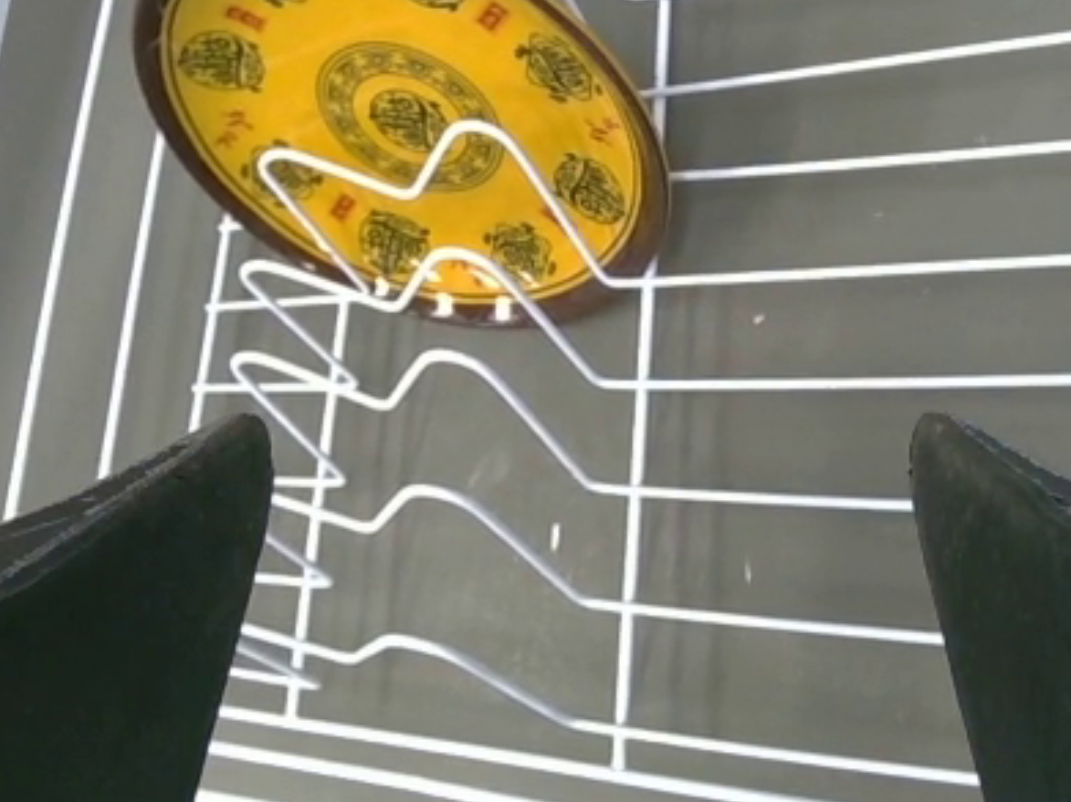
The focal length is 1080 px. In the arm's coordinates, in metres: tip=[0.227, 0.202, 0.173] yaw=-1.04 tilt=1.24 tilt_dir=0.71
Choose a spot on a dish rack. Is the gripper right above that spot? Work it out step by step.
Dish rack: pixel (595, 666)
Spot straight below the gripper: (862, 542)
Error right in the image ≈ -0.079 m
Error up in the image ≈ -0.031 m
Image right, in the arm's axes = (cos(yaw), sin(yaw)) = (cos(-1.04), sin(-1.04)) = (0.506, -0.862)
Image up, in the arm's axes = (-sin(yaw), cos(yaw)) = (0.862, 0.506)
Move = error right × image right + error up × image up = -0.079 × (0.506, -0.862) + (-0.031) × (0.862, 0.506) = (-0.067, 0.052) m
Goal = tip + move = (0.227, 0.202) + (-0.067, 0.052) = (0.160, 0.254) m
Distance to move = √((-0.067)² + 0.052²) = 0.085 m
Lined up (within 0.02 m)? 0.085 ≥ 0.02, so no
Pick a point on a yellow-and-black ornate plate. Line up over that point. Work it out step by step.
Yellow-and-black ornate plate: pixel (332, 34)
Spot straight below the gripper: (862, 542)
Error right in the image ≈ -0.107 m
Error up in the image ≈ 0.126 m
Image right, in the arm's axes = (cos(yaw), sin(yaw)) = (cos(-1.04), sin(-1.04)) = (0.506, -0.862)
Image up, in the arm's axes = (-sin(yaw), cos(yaw)) = (0.862, 0.506)
Move = error right × image right + error up × image up = -0.107 × (0.506, -0.862) + 0.126 × (0.862, 0.506) = (0.054, 0.156) m
Goal = tip + move = (0.227, 0.202) + (0.054, 0.156) = (0.281, 0.358) m
Distance to move = √(0.054² + 0.156²) = 0.165 m
Lined up before moving (within 0.02 m)? 0.165 ≥ 0.02, so no
